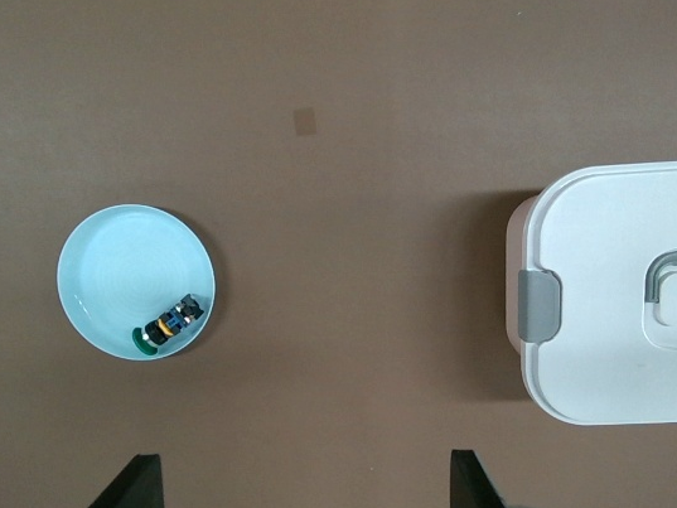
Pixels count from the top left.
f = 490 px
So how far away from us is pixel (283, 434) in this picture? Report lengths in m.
0.604 meters.
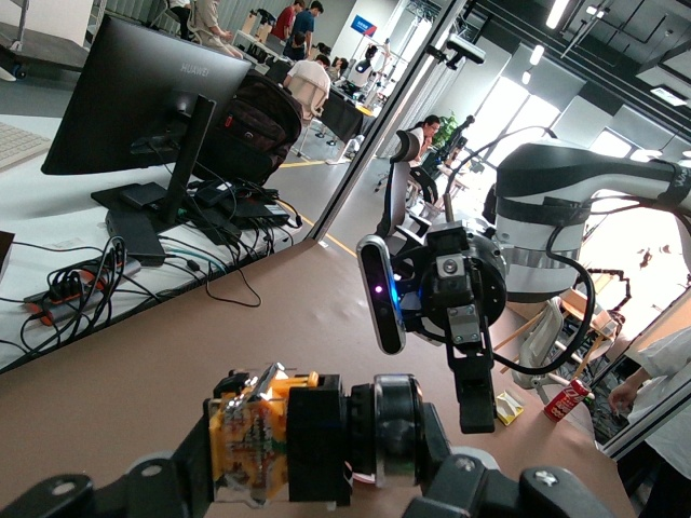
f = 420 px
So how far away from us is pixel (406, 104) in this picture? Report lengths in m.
1.288 meters.
